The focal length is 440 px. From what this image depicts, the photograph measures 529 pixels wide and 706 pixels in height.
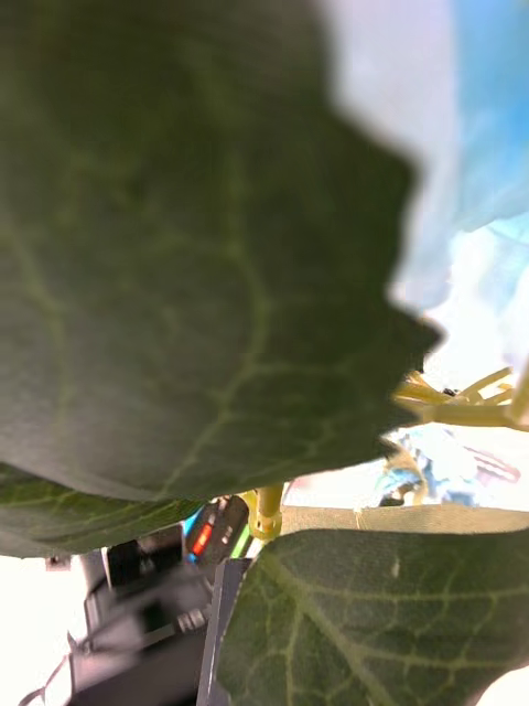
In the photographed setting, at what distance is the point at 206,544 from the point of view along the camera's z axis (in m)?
1.791

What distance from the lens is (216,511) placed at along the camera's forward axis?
73.31 inches
